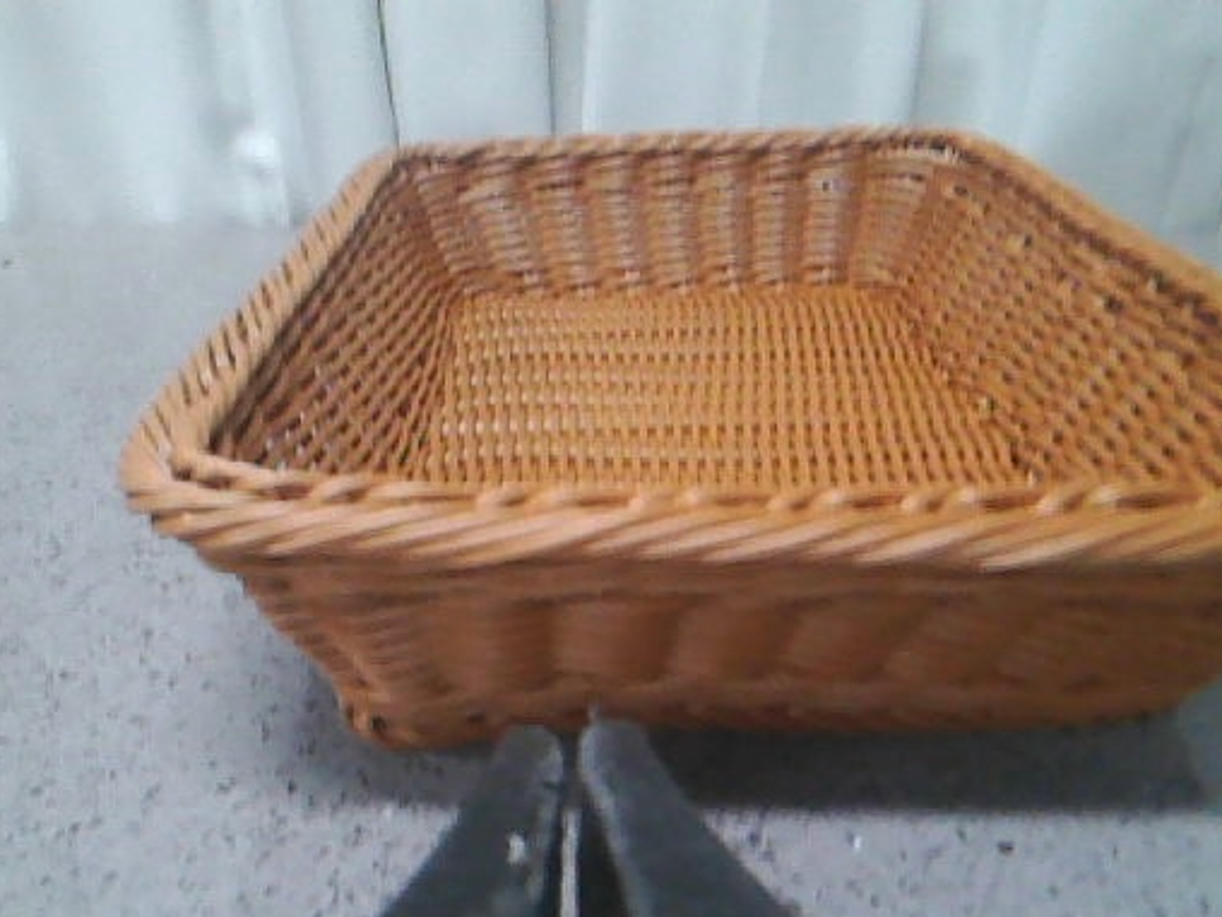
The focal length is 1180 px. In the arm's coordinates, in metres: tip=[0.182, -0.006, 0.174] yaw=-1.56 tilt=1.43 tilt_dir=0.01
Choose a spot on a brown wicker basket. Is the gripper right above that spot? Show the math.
Brown wicker basket: pixel (756, 545)
Where the gripper would land: below the picture
Error right in the picture ≈ 0.031 m
Error up in the picture ≈ 0.075 m
Picture right, in the arm's axes = (cos(yaw), sin(yaw)) = (cos(-1.56), sin(-1.56)) = (0.011, -1.000)
Picture up, in the arm's axes = (-sin(yaw), cos(yaw)) = (1.000, 0.011)
Move = error right * picture right + error up * picture up = 0.031 * (0.011, -1.000) + 0.075 * (1.000, 0.011) = (0.075, -0.030) m
New position = tip + move = (0.182, -0.006) + (0.075, -0.030) = (0.257, -0.036) m
Length of the move = sqrt(0.075^2 + (-0.030)^2) = 0.081 m
Lined up (within 0.02 m)? 0.081 >= 0.02, so no
